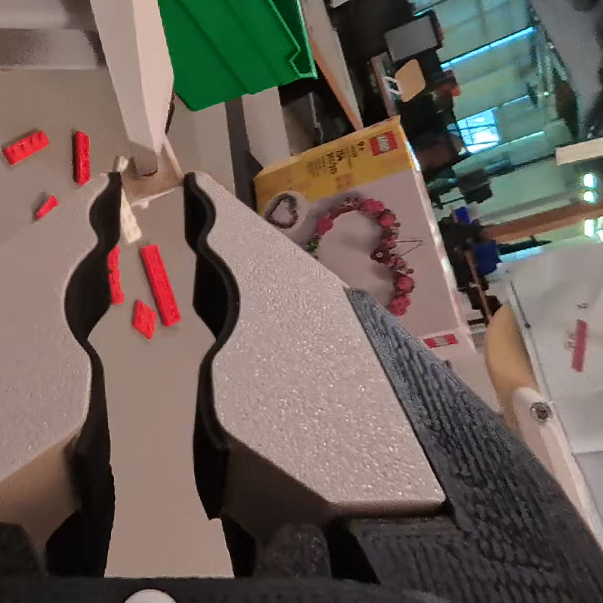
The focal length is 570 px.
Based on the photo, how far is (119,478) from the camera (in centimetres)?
25.9

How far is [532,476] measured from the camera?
0.078m

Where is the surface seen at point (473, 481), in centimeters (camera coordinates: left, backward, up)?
(-1.8, -7.6, -2.0)

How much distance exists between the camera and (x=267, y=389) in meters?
0.081

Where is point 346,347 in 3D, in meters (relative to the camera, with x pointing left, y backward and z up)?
(-0.005, -0.090, -0.006)

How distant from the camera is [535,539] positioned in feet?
0.236

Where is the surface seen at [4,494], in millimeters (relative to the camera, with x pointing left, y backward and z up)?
(34, -62, -22)

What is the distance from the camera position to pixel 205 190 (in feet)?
0.389

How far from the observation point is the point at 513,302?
434 mm

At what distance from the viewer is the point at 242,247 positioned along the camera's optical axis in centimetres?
10.6

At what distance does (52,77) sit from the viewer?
0.277 meters

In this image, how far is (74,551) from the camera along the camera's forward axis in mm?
217
